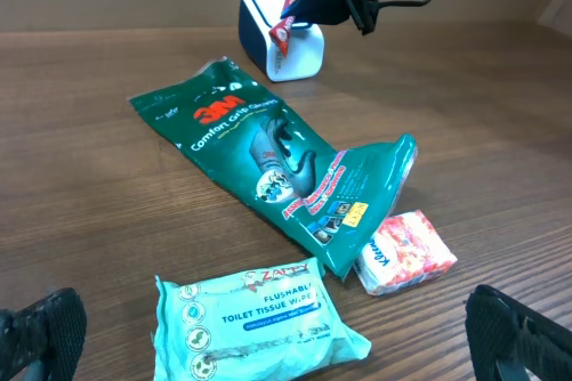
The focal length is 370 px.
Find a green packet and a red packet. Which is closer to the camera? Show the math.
Green packet: pixel (251, 327), depth ≈ 22.1 cm
Red packet: pixel (280, 32), depth ≈ 45.4 cm
Compare the depths: 22.1 < 45.4
Answer: green packet
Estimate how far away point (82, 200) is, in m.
0.310
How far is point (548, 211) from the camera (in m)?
0.381
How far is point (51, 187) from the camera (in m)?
0.315
